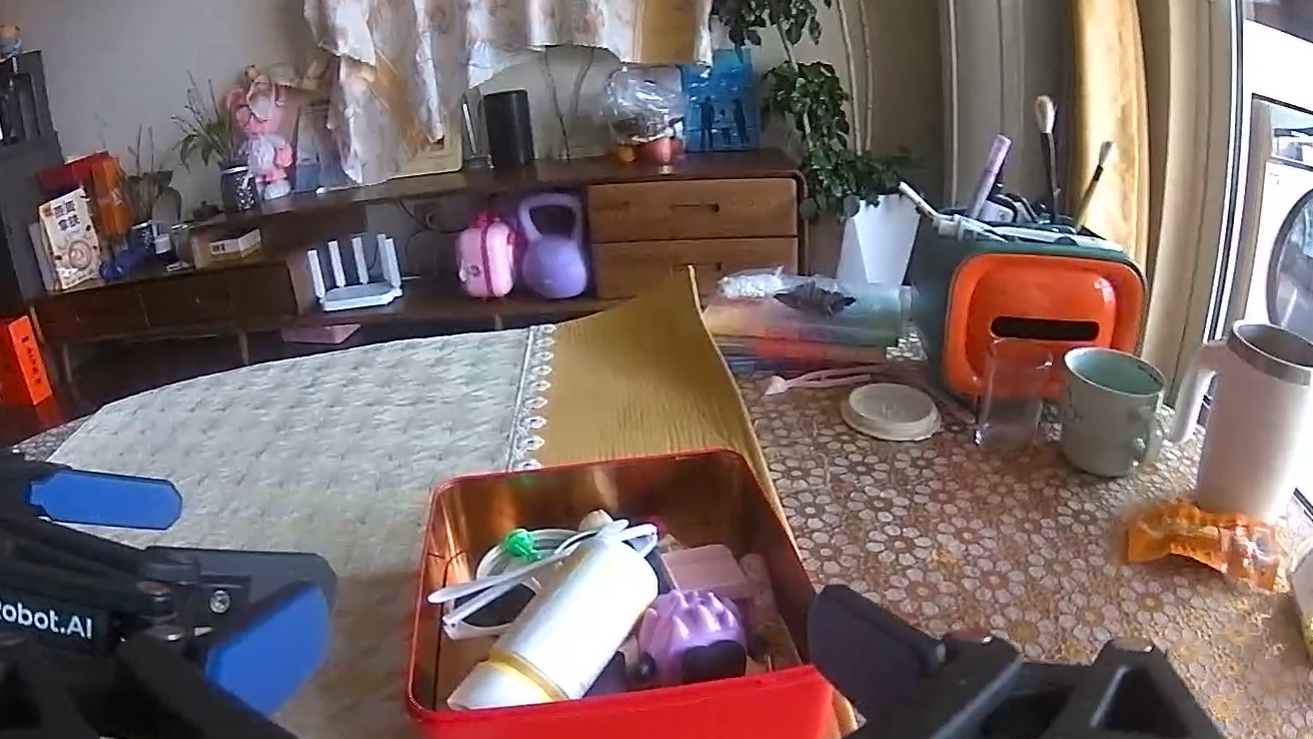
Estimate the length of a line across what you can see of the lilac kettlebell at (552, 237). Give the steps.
True span ≈ 26.9 cm
Endpoints: (549, 192), (556, 297)
Span in pixels = sqrt((556 - 549)^2 + (297 - 192)^2) = 105 px
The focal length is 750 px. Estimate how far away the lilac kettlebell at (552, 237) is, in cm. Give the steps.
Distance = focal length * true span / span in pixels = 750 * 26.9 / 105 = 192.1 cm
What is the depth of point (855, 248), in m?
1.677
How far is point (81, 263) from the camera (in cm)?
215.4
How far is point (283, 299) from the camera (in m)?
2.000
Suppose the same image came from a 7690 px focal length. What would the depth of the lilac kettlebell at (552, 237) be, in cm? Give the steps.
Distance = focal length * true span / span in pixels = 7690 * 26.9 / 105 = 1970.1 cm
